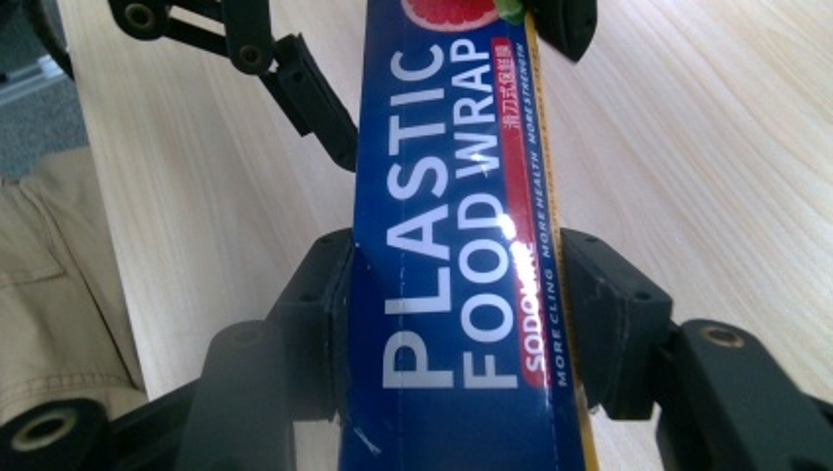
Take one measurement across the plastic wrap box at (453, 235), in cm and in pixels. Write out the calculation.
Physical size ≈ 3.7 cm
Opposite edges: (354, 235), (555, 235)
Size in the image = 555 − 354 = 201 px
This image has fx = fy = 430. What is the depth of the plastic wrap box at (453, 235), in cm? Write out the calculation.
Depth = focal length × physical size / size in the image = 430 × 3.7 / 201 = 7.9 cm
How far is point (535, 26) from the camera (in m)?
0.125
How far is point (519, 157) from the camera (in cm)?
8.3
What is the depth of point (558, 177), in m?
0.241
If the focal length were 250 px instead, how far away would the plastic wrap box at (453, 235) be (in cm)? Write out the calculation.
Depth = focal length × physical size / size in the image = 250 × 3.7 / 201 = 4.6 cm
